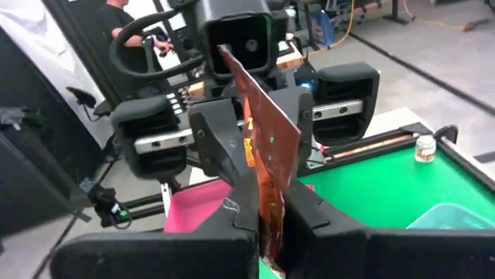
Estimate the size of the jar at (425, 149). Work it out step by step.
Physical size ~ 6.7 cm
Edge pixels: (425, 136), (425, 162)
Size in the image = 162 - 136 = 26 px
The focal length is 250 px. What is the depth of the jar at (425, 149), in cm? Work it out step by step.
Depth = focal length * physical size / size in the image = 250 * 6.7 / 26 = 64.4 cm
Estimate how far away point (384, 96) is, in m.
2.50
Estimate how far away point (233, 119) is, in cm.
15.9
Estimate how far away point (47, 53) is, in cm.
259.9
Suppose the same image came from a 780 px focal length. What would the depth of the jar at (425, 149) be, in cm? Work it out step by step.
Depth = focal length * physical size / size in the image = 780 * 6.7 / 26 = 201.0 cm
